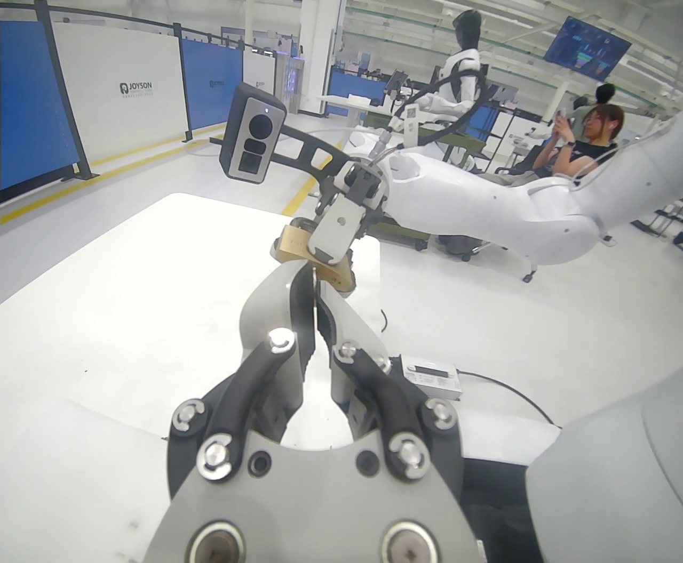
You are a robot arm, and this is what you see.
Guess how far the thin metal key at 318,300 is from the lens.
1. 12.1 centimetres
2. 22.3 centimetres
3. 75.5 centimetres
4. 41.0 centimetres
1.
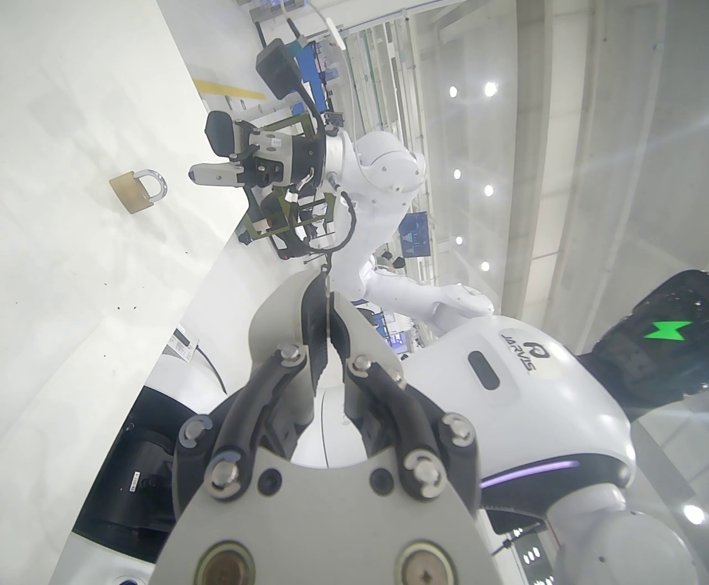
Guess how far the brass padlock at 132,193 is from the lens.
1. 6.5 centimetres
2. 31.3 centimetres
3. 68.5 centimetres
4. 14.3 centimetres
2.
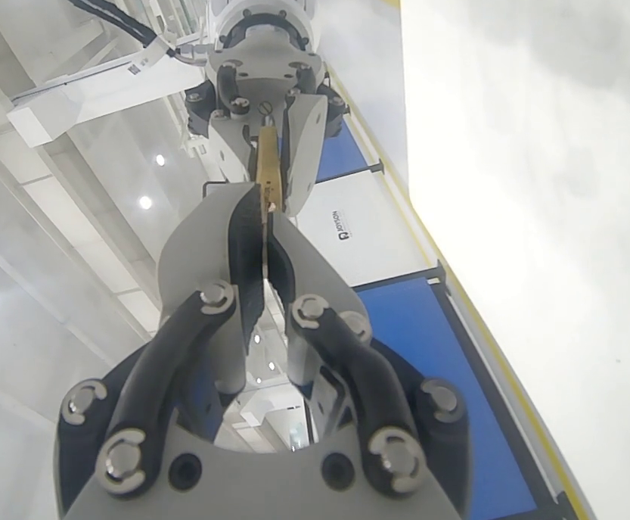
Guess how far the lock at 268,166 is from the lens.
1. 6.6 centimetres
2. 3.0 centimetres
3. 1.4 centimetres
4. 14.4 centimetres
4.
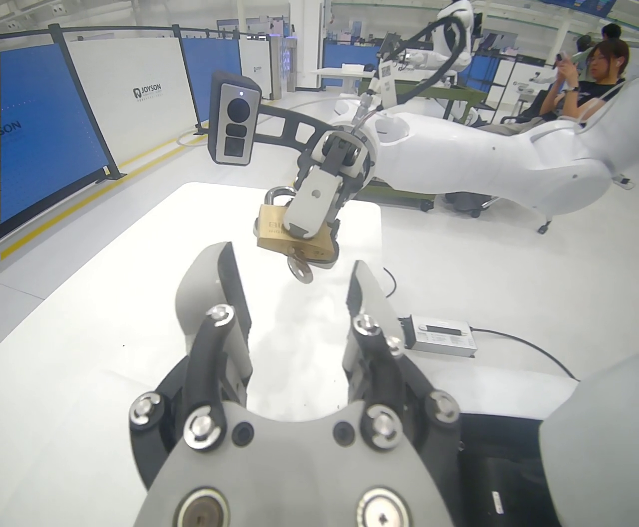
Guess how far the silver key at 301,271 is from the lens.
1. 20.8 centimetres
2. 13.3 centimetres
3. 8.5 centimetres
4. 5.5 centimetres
2.
